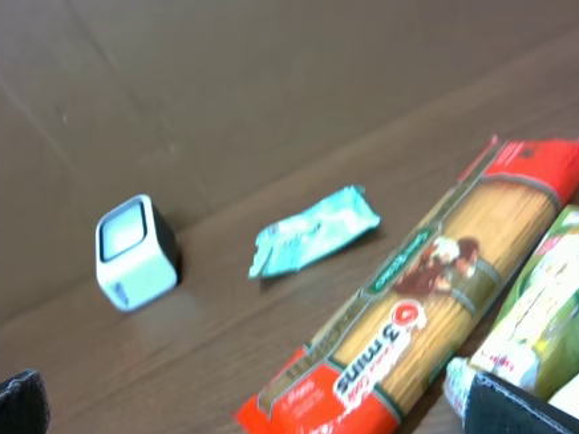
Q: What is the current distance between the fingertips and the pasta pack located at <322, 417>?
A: About 16.2 cm.
